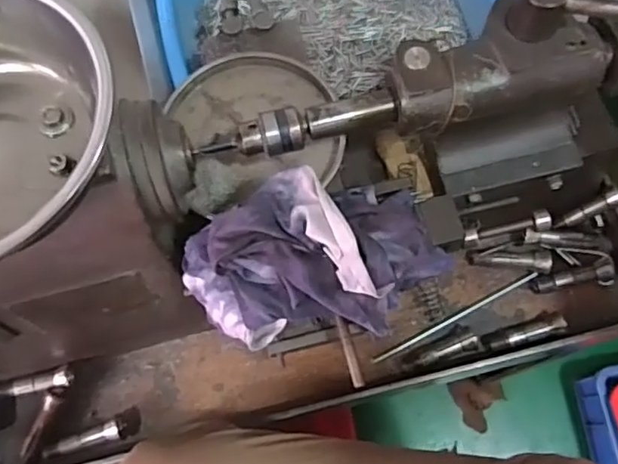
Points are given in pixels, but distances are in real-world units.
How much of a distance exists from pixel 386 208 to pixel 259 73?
0.19m

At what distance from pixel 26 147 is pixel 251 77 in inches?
7.71

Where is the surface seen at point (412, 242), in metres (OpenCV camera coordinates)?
(0.070, 0.006, 0.398)

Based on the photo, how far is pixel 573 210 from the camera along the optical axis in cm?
62.0

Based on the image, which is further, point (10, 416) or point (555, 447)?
point (555, 447)

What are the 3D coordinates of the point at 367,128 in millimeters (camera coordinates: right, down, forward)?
(52, -91, 523)

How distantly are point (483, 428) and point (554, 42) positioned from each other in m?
0.97

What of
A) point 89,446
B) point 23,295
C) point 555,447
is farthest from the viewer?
point 555,447

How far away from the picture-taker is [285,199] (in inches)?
15.64

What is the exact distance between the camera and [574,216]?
615 millimetres

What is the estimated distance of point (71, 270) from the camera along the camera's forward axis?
43.9 cm

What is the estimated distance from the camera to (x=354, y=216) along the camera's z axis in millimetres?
401

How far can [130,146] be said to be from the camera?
0.39m

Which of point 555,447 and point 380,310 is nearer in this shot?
point 380,310

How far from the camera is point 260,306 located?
39.4 cm

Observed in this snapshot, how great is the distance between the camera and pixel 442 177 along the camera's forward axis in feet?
1.62

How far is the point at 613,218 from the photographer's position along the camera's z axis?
614 millimetres

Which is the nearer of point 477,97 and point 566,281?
point 477,97

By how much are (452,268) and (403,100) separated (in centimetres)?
26.9

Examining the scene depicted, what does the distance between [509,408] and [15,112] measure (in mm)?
1106

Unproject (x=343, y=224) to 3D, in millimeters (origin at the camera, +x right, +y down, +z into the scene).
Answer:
(23, -5, 380)

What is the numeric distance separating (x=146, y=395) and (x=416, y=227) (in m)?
0.36

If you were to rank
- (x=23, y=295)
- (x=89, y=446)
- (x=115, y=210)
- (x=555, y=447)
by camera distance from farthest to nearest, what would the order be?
(x=555, y=447) > (x=89, y=446) > (x=23, y=295) > (x=115, y=210)
